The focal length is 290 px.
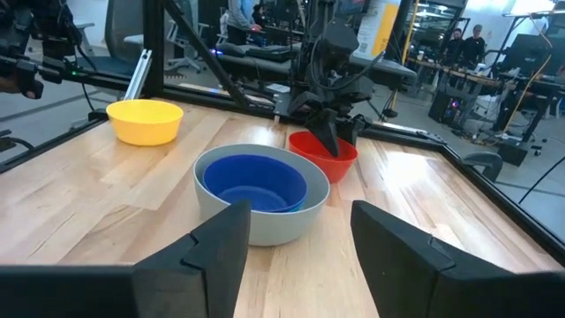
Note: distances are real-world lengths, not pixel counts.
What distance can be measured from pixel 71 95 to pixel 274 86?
2685 mm

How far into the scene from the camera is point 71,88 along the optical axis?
116.63 inches

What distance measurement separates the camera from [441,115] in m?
4.22

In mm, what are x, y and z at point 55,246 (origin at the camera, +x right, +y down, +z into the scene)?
(-208, 80, 263)

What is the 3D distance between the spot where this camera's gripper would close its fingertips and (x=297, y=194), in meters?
0.24

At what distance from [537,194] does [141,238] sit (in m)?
3.68

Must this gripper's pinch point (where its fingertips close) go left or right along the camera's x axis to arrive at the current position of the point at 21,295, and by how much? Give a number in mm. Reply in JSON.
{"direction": "left", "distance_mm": 41}

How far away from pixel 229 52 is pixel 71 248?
3.143ft

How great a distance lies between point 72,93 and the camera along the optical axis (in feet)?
9.43

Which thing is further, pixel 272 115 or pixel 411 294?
pixel 272 115

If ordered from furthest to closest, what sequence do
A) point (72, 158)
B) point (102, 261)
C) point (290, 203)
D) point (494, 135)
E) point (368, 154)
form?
point (494, 135), point (368, 154), point (72, 158), point (290, 203), point (102, 261)

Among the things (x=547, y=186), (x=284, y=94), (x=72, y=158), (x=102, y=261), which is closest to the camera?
(x=102, y=261)

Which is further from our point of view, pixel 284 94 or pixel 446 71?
pixel 446 71

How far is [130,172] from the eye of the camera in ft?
1.29

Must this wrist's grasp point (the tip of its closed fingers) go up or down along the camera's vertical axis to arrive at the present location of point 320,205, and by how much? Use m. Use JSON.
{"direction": "down", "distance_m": 0.028}

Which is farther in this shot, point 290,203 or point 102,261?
point 290,203

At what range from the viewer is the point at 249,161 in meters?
0.38

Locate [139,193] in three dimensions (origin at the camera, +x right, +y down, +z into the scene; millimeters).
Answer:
(-176, 40, 356)

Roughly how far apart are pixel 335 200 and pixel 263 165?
0.12 metres

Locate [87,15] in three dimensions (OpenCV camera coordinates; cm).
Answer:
(-206.4, -156.4, 304.3)

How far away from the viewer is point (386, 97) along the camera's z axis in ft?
4.10

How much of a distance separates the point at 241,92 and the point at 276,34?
3.21 metres

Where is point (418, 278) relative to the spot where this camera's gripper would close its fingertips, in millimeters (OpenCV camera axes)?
(21, 8, -45)

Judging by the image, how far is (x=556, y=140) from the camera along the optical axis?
169.34 inches

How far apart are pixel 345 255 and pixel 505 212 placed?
1.150ft

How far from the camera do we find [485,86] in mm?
3794

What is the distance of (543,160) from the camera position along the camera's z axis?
12.399ft
